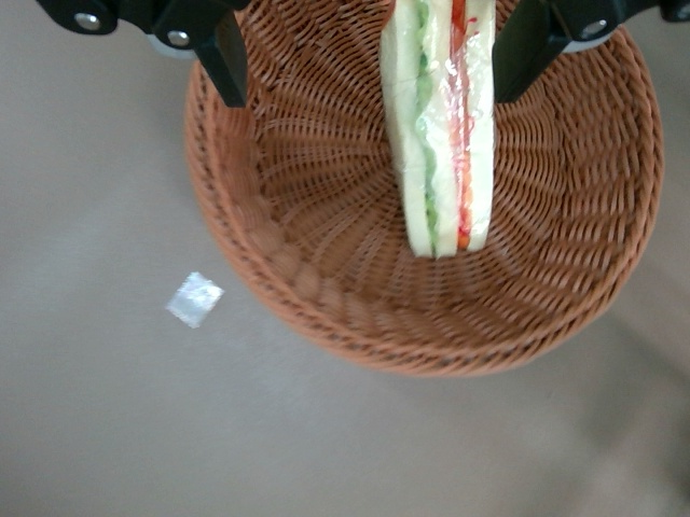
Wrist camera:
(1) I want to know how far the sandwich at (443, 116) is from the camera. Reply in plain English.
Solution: Roughly 21.3 cm from the viewpoint.
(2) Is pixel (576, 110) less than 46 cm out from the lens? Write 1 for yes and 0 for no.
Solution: 1
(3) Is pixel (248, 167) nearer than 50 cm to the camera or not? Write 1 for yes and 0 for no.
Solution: 1
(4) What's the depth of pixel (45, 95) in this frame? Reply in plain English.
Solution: 28.7 cm or so.
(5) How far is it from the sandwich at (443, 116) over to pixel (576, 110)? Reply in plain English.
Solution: Roughly 14.9 cm in a straight line.
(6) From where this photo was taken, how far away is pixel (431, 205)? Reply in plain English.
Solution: Approximately 24.3 cm.
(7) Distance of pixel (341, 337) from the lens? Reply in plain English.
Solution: Pixel (341, 337) sits about 22.8 cm away.
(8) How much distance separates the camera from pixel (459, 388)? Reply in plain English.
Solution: 28.7 cm.
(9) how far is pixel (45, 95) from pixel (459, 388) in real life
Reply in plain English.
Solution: 35.0 cm
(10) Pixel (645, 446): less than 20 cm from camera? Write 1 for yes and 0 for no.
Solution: 0
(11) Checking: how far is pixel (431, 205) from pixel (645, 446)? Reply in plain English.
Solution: Close to 23.6 cm.
